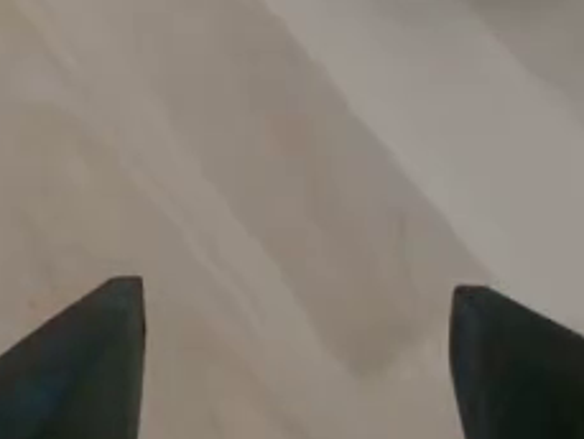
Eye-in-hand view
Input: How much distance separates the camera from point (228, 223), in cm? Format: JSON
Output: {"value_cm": 25.8}
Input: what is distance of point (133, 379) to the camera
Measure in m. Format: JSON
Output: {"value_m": 0.095}
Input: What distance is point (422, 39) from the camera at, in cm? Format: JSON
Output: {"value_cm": 25.3}
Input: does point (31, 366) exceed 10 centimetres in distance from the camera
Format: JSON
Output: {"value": false}
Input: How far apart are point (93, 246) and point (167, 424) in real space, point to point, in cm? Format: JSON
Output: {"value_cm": 6.2}
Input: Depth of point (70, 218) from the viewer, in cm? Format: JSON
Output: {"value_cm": 27.1}
